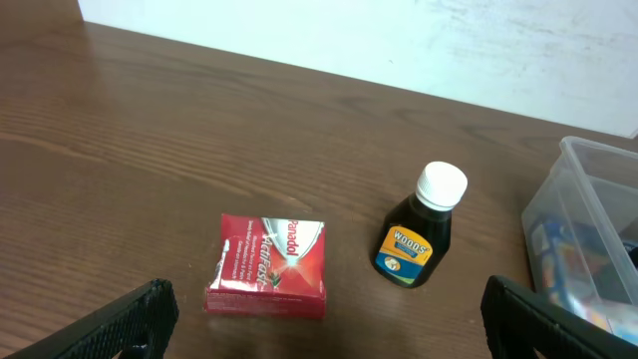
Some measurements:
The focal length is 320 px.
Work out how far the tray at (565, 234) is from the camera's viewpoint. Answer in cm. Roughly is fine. 28 cm
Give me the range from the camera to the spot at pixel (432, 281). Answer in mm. 288 mm
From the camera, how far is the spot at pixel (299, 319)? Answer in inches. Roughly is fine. 10 in
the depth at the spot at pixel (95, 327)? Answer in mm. 63 mm
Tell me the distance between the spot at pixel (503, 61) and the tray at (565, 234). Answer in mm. 366 mm
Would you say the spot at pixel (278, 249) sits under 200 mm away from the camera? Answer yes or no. No
